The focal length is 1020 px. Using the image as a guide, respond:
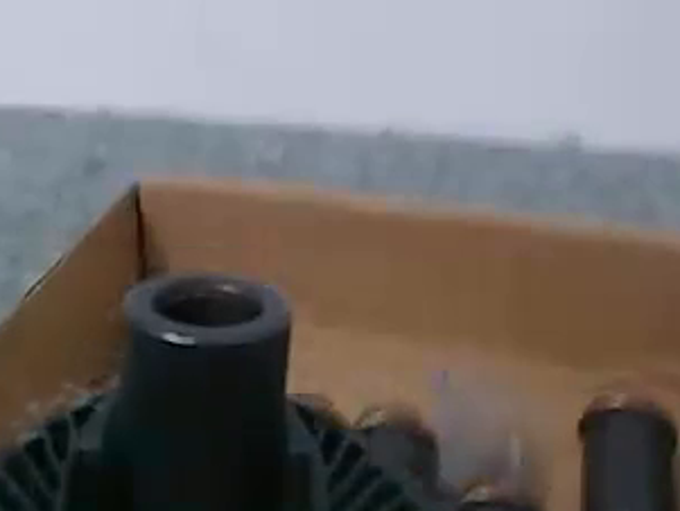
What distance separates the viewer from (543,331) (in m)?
0.266

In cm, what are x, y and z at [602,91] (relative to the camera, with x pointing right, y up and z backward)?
(9.9, 6.2, -39.3)

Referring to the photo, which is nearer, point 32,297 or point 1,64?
point 32,297

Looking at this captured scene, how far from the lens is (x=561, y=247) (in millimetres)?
254

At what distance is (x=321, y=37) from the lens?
0.403 meters

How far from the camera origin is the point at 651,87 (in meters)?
0.389

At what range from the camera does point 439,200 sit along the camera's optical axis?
362mm

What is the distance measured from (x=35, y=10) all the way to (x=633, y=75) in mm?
244

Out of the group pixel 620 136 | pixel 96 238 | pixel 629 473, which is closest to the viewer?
pixel 629 473

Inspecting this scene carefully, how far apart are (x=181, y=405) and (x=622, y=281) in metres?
0.172

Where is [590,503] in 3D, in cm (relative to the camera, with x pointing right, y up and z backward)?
(5.0, -4.9, -20.9)

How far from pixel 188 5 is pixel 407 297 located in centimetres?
19.5

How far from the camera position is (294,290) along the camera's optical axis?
0.904ft

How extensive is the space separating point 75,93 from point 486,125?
0.177 m

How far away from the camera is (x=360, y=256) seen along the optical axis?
0.873 ft

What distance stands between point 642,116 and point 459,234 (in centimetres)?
16.8

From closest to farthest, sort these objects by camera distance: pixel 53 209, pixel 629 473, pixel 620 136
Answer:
pixel 629 473 → pixel 53 209 → pixel 620 136

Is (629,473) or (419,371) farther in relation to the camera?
(419,371)

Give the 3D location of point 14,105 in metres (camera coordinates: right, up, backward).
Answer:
(-0.146, 0.067, -0.446)

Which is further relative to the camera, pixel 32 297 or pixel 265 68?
pixel 265 68

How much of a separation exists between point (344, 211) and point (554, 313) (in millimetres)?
59

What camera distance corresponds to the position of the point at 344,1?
394 millimetres

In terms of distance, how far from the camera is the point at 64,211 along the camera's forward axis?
0.354 meters
